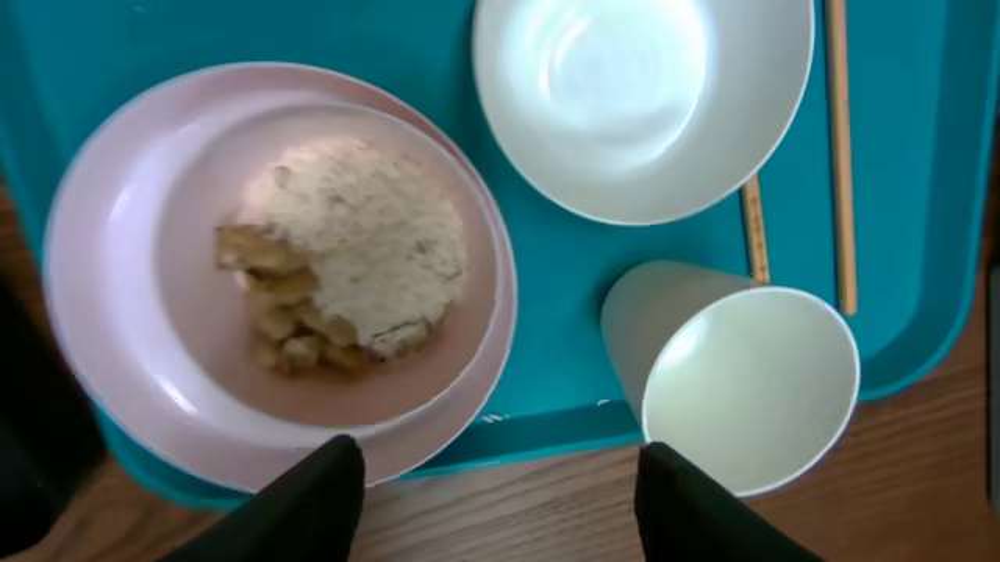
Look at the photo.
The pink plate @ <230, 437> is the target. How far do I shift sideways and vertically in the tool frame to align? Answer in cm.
left: 12.4 centimeters; down: 9.4 centimeters
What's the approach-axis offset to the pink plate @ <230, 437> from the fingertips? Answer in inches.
about 4.2 inches
